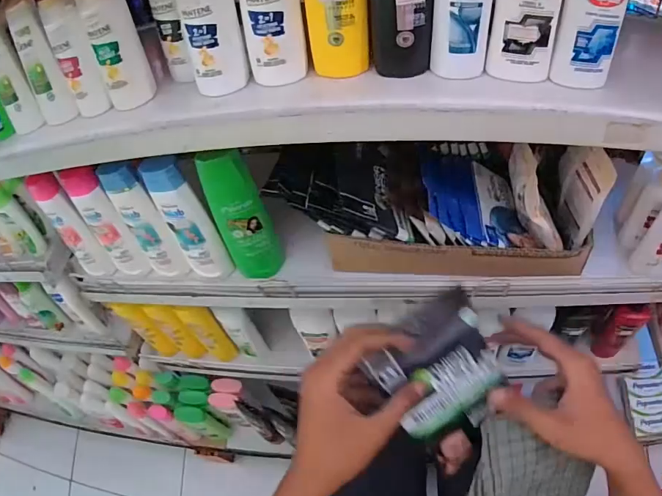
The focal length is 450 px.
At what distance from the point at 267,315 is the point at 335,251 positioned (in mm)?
333

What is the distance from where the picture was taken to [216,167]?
41.7cm

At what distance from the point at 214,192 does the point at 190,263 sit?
12.3 cm

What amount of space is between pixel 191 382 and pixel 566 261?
0.73 meters

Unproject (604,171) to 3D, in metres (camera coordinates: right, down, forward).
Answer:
(0.262, -0.078, 0.375)

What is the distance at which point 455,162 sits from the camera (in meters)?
0.50

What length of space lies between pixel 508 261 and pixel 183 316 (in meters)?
0.46

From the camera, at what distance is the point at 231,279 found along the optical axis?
0.52m

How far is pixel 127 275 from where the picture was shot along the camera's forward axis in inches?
22.31

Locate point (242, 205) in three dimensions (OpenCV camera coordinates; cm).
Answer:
(-9.2, -4.3, 45.7)

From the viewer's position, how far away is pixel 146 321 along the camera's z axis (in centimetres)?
67.7

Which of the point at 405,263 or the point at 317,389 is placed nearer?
the point at 317,389

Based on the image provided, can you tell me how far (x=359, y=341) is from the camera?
329mm

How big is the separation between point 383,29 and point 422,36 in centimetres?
2.9

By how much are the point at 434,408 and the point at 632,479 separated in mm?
178

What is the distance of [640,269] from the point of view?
45.1 cm

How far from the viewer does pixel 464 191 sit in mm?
471

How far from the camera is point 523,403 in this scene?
302mm

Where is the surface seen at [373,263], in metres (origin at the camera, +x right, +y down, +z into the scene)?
(0.046, 0.016, 0.492)

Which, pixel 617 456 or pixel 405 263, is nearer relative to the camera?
pixel 617 456
